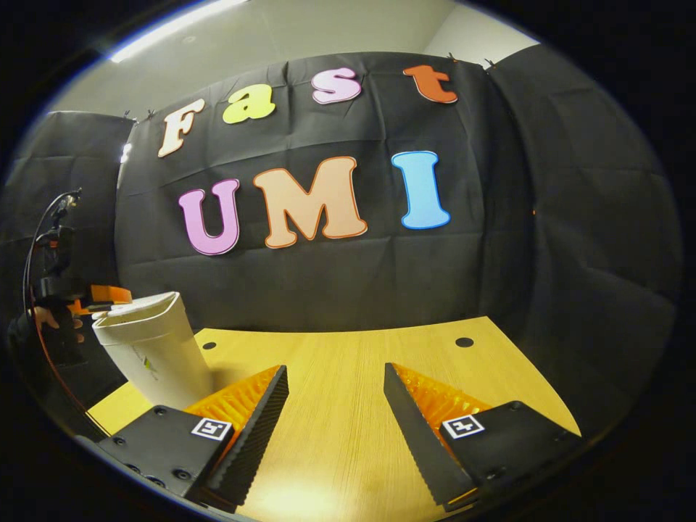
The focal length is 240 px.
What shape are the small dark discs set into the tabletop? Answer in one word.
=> Round
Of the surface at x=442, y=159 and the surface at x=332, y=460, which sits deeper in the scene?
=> I think the surface at x=442, y=159.
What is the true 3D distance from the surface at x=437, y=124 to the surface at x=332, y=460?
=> About 1142 millimetres apart.
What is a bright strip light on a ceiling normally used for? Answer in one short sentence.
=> It is used to light up a room.
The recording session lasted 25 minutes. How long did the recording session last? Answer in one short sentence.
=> The recording session lasted 25 minutes.
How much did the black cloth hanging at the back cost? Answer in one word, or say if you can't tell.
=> Unknown
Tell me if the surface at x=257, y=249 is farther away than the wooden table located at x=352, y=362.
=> yep
